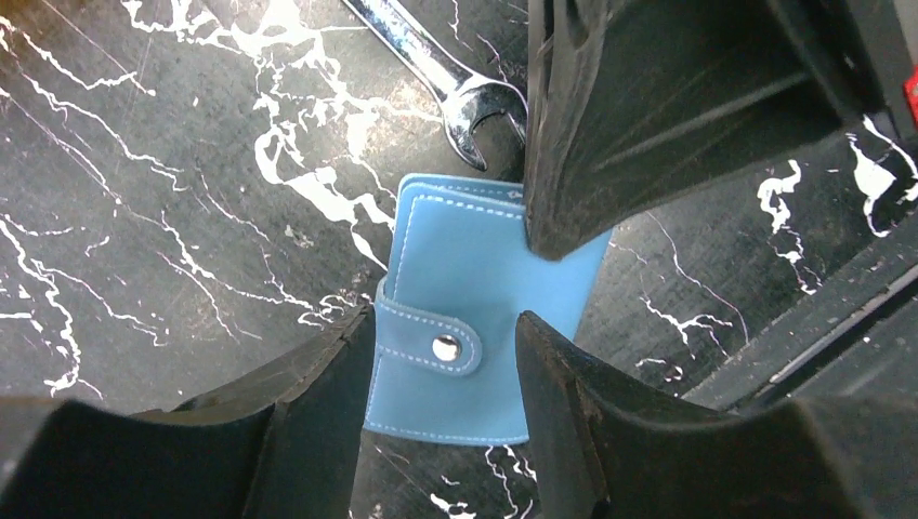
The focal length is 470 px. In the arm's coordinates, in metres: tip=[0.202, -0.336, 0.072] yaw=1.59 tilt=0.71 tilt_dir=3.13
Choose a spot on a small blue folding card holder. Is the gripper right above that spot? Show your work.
Small blue folding card holder: pixel (467, 278)
Going straight down, the gripper lands at: (442, 313)
Offset right in the image ≈ 0.008 m
Offset up in the image ≈ 0.012 m
Image right, in the arm's axes = (cos(yaw), sin(yaw)) = (cos(1.59), sin(1.59)) = (-0.019, 1.000)
Image up, in the arm's axes = (-sin(yaw), cos(yaw)) = (-1.000, -0.019)
Move = offset right · image right + offset up · image up = 0.008 · (-0.019, 1.000) + 0.012 · (-1.000, -0.019) = (-0.012, 0.008) m
Target = tip + move = (0.202, -0.336) + (-0.012, 0.008) = (0.190, -0.328) m
Length of the move = √((-0.012)² + 0.008²) = 0.014 m
Lined up (within 0.02 m)? 0.014 < 0.02, so yes
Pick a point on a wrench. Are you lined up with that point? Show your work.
Wrench: pixel (473, 96)
Going straight down, the gripper lands at: (442, 313)
Offset right in the image ≈ 0.012 m
Offset up in the image ≈ 0.078 m
Image right, in the arm's axes = (cos(yaw), sin(yaw)) = (cos(1.59), sin(1.59)) = (-0.019, 1.000)
Image up, in the arm's axes = (-sin(yaw), cos(yaw)) = (-1.000, -0.019)
Move = offset right · image right + offset up · image up = 0.012 · (-0.019, 1.000) + 0.078 · (-1.000, -0.019) = (-0.078, 0.011) m
Target = tip + move = (0.202, -0.336) + (-0.078, 0.011) = (0.124, -0.325) m
Length of the move = √((-0.078)² + 0.011²) = 0.079 m
Lined up (within 0.02 m)? 0.079 ≥ 0.02, so no
